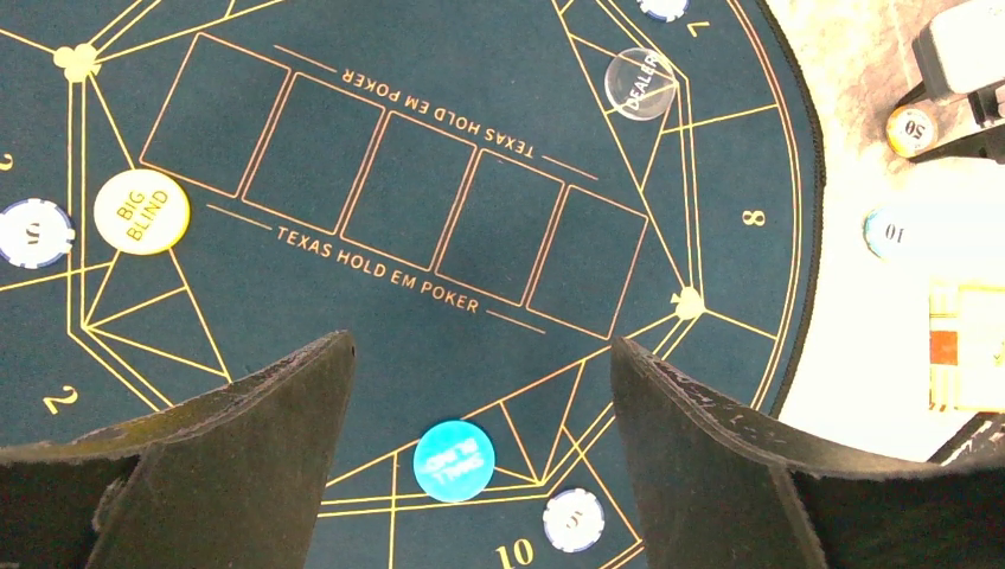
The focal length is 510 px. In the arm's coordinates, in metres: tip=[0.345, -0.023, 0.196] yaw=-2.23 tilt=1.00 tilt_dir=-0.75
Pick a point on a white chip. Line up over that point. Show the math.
White chip: at (574, 512)
Going straight down, the gripper lands at: (456, 344)
Gap right in the image ~ 0.077 m
Gap up in the image ~ -0.107 m
Image right, in the arm's axes = (cos(yaw), sin(yaw)) = (cos(-2.23), sin(-2.23)) = (-0.612, -0.790)
Image up, in the arm's axes = (-sin(yaw), cos(yaw)) = (0.790, -0.612)
Move = gap right * image right + gap up * image up = 0.077 * (-0.612, -0.790) + (-0.107) * (0.790, -0.612) = (-0.132, 0.005) m
New position = tip + move = (0.345, -0.023) + (-0.132, 0.005) = (0.213, -0.018) m
Distance to move = sqrt((-0.132)**2 + 0.005**2) = 0.132 m
Lined up already (within 0.02 m)? 0.132 >= 0.02, so no
